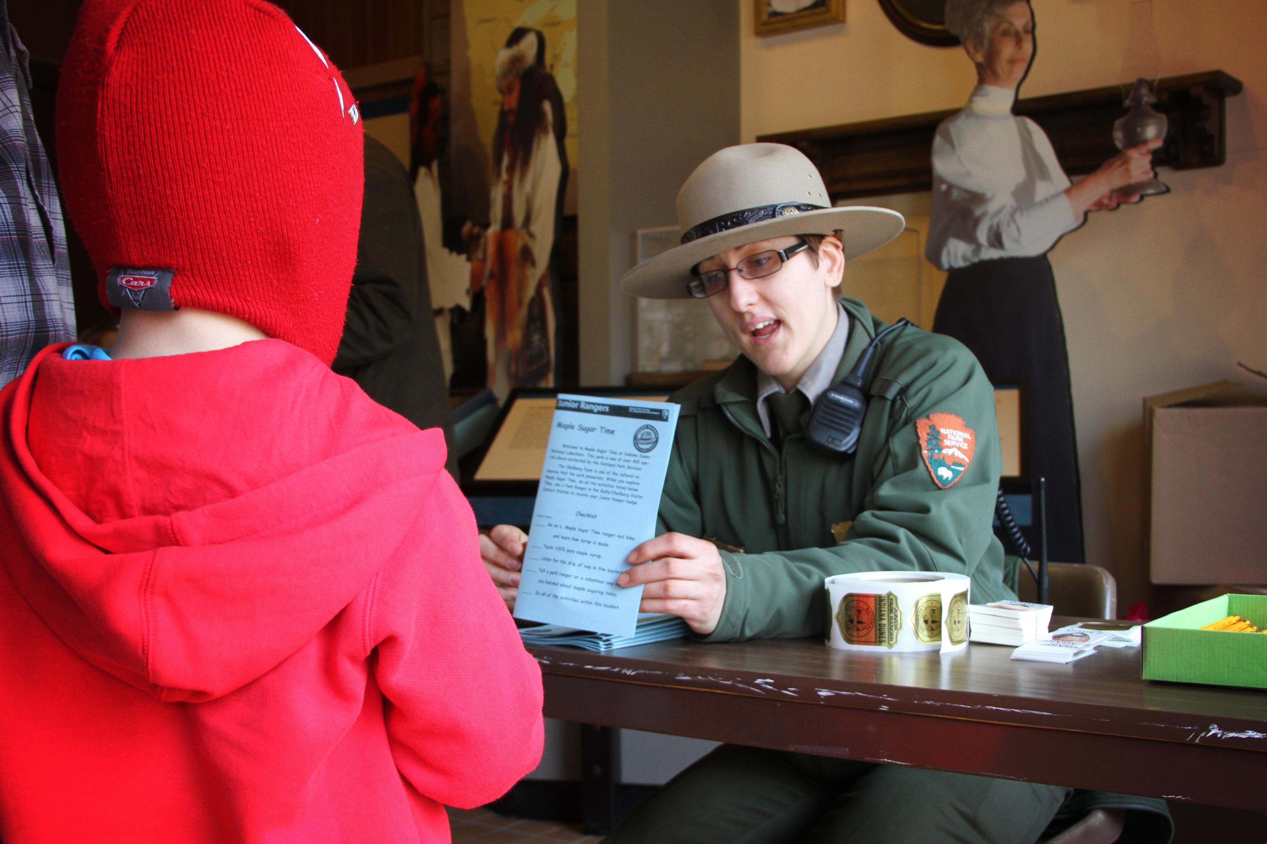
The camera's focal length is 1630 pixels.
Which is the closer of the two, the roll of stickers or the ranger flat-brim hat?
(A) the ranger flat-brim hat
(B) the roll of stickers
B
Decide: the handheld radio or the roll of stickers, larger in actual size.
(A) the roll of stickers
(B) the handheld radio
B
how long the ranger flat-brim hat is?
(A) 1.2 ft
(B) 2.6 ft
A
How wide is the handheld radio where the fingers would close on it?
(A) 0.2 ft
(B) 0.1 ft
A
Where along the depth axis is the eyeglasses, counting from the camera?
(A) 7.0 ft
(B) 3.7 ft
A
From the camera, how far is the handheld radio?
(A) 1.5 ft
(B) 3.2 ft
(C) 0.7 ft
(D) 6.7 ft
D
